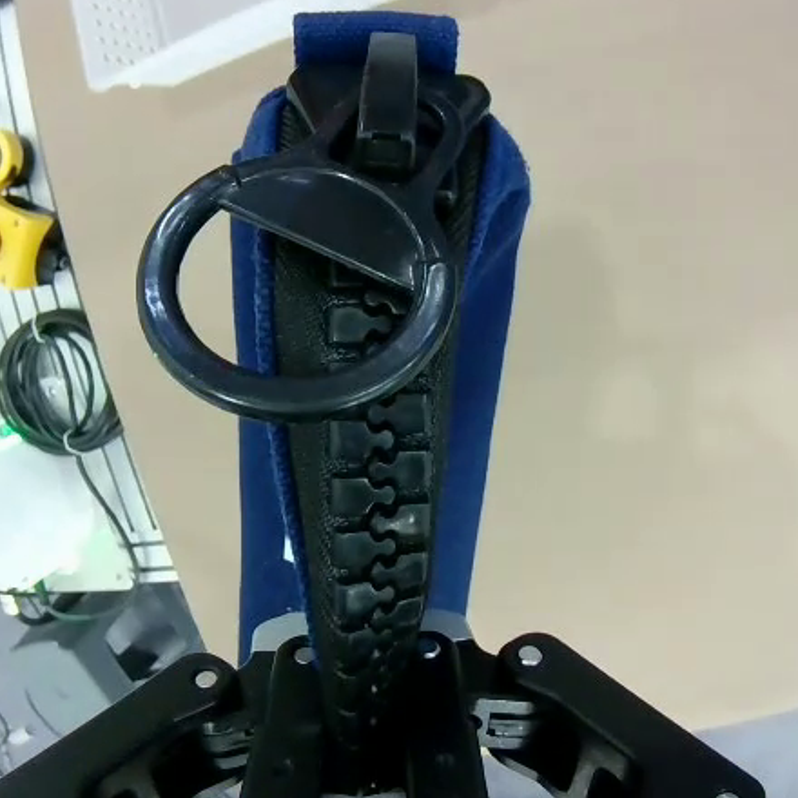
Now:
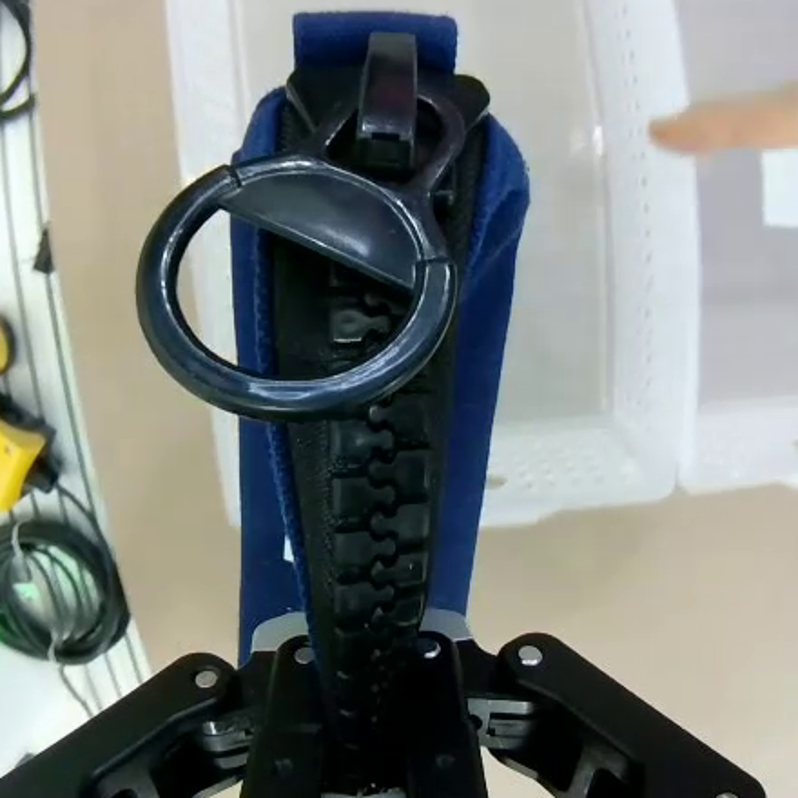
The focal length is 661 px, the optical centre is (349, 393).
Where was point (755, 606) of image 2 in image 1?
[737, 178]
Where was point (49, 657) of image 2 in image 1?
[66, 446]
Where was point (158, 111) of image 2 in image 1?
out of view
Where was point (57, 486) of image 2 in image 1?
[68, 266]
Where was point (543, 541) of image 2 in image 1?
hidden
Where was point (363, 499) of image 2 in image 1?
moved
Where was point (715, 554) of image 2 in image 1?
[646, 103]
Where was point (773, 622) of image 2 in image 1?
[776, 205]
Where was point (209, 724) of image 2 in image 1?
on the gripper
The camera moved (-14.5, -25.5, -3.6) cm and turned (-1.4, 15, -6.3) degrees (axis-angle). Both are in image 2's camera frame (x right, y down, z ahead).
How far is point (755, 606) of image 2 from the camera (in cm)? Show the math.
Match in image 1: (737, 178)
Lens distortion: too large to triangulate
Estimated depth ~ 38.3 cm
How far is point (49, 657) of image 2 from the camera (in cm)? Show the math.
Match in image 1: (66, 446)
Lens distortion: too large to triangulate
Estimated depth ~ 55.1 cm
